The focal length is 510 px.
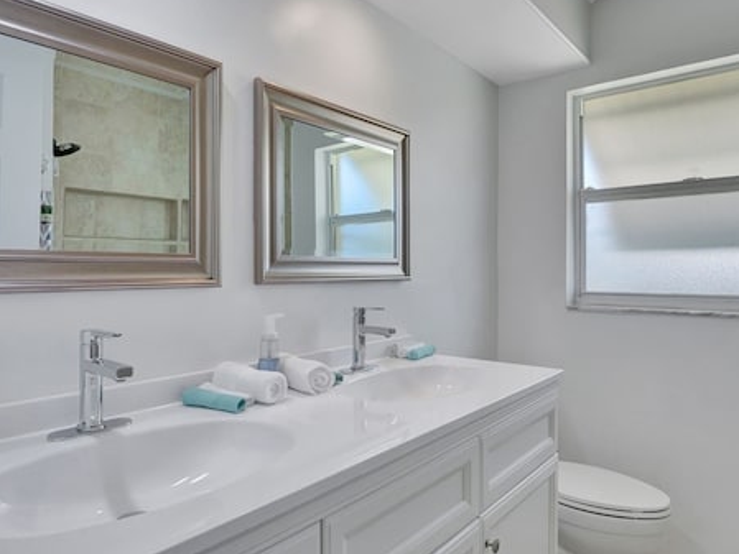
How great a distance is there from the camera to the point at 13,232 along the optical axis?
2.89 feet

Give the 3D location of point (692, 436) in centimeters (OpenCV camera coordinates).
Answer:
(121, 60, 195)

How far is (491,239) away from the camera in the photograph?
2.36 m

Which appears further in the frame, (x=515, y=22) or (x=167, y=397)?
(x=515, y=22)

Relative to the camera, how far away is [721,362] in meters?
1.89

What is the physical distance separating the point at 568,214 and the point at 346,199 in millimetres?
1142

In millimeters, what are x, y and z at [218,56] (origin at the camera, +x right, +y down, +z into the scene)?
(-362, -526, 1196)

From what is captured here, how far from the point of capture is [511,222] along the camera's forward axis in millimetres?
2372

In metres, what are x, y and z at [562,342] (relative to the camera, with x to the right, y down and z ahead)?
(0.83, 0.29, 2.24)

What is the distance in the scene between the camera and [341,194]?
1556 millimetres

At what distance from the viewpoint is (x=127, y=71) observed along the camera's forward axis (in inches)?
40.9

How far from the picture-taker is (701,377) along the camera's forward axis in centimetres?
193

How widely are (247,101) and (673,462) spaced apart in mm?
1998

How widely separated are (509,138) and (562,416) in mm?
1275

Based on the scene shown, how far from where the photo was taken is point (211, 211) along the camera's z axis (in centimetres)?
117

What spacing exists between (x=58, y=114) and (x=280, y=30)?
643 millimetres

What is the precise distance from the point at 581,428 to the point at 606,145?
122cm

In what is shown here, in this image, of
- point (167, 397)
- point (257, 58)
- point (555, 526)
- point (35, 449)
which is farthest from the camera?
point (555, 526)

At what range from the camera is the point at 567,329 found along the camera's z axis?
223cm

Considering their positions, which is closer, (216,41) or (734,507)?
(216,41)

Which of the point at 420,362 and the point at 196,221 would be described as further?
the point at 420,362

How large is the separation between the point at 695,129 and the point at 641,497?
1392 mm

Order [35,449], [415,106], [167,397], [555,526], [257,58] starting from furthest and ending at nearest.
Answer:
[415,106] → [555,526] → [257,58] → [167,397] → [35,449]
